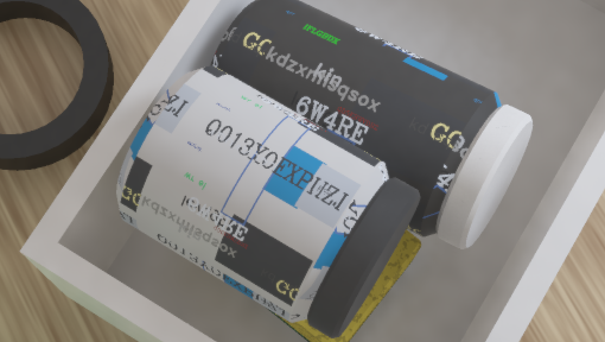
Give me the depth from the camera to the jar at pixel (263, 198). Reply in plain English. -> From the lens, the jar at pixel (263, 198) is about 46.4 centimeters away.
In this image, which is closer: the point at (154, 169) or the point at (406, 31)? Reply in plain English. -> From the camera's viewpoint, the closer of the point at (154, 169) and the point at (406, 31) is the point at (154, 169).
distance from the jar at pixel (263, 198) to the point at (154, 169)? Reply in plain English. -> The estimated distance from the point at (154, 169) to the jar at pixel (263, 198) is 4.7 centimeters.
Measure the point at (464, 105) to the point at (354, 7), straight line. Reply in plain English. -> The straight-line distance between the point at (464, 105) and the point at (354, 7) is 16.2 centimeters.
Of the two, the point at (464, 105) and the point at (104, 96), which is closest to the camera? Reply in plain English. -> Comparing the point at (464, 105) with the point at (104, 96), the nearer to the camera is the point at (464, 105).
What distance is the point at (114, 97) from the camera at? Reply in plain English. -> Measured from the camera, the point at (114, 97) is 64.4 centimeters away.
